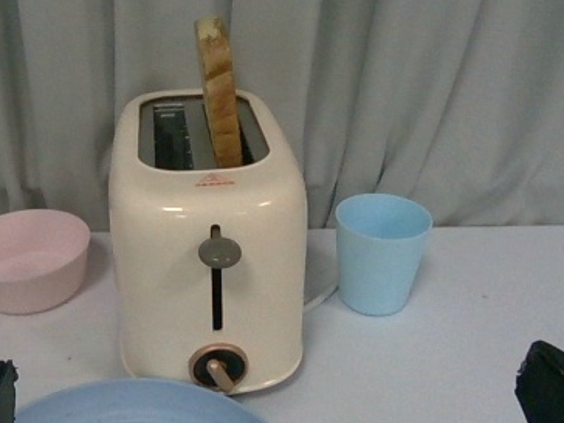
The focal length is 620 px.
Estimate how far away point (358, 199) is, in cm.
52.4
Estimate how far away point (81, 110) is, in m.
0.539
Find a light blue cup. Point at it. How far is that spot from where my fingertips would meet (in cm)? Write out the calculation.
Where the fingertips would meet: pixel (241, 364), depth ≈ 10.0 cm
Light blue cup: pixel (383, 253), depth ≈ 47.6 cm
Ahead = object depth − fingertip depth = 47.6 − 10.0 = 37.6 cm
Right of the fingertips ≈ 13.9 cm
Down from the fingertips ≈ -0.1 cm
Distance = √(ahead² + right² + down²) = √(37.6² + 13.9² + (-0.1)²) = 40.1 cm
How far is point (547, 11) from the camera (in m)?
0.502
